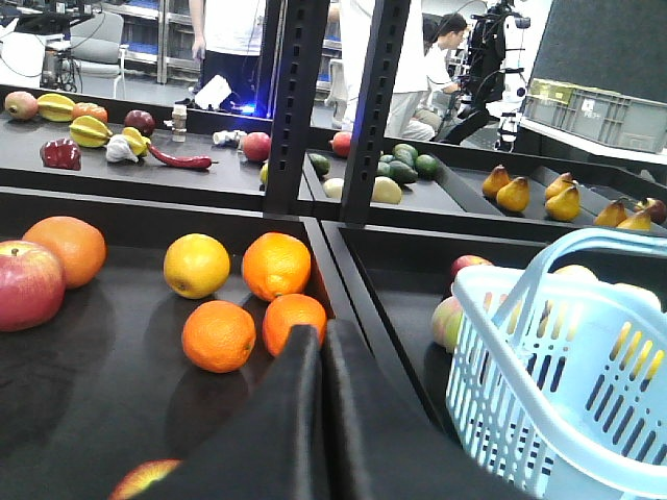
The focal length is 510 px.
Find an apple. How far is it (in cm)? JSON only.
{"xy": [30, 284], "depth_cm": 53.0}
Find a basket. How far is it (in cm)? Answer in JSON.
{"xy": [542, 418], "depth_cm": 32.6}
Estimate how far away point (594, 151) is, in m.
2.237
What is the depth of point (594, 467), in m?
0.295
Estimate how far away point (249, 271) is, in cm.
68.4
